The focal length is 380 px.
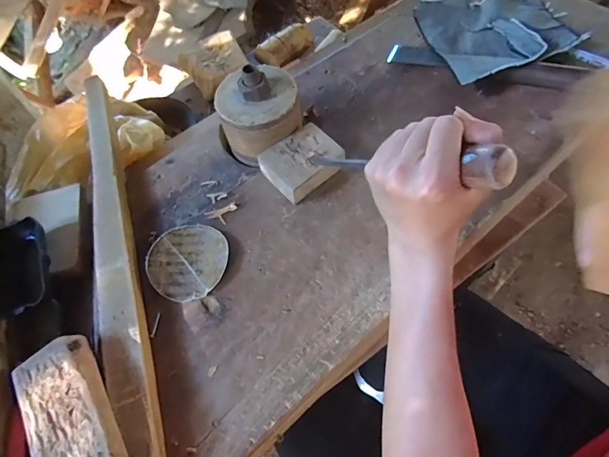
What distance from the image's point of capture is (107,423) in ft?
1.05

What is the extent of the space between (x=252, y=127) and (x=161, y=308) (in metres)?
0.23

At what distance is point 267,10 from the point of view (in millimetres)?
1858

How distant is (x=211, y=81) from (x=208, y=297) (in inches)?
16.61

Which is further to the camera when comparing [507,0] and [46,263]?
[507,0]

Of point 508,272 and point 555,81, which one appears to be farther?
point 508,272

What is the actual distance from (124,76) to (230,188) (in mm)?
1705

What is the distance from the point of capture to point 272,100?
44.1cm

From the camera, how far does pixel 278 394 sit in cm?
35.7

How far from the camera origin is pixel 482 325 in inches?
21.36

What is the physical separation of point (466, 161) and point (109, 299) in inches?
14.10

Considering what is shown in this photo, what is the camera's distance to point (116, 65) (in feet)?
6.02

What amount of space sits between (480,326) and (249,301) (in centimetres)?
34.3

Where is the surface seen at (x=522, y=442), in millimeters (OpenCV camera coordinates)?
(270, 266, 468)

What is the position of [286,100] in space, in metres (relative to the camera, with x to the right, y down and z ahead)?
(-0.021, -0.149, 0.440)

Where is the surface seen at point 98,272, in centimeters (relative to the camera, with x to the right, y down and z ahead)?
(-22.1, 4.7, 40.5)

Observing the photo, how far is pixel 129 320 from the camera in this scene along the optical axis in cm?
37.7

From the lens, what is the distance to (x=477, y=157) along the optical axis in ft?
0.81

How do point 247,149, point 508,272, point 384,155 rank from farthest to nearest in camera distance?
point 508,272, point 247,149, point 384,155

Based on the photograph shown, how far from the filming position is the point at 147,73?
5.890 feet

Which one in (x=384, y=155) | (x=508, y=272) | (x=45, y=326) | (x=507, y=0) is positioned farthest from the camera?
(x=508, y=272)

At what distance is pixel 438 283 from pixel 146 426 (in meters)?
0.28

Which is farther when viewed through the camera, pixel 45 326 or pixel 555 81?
pixel 555 81
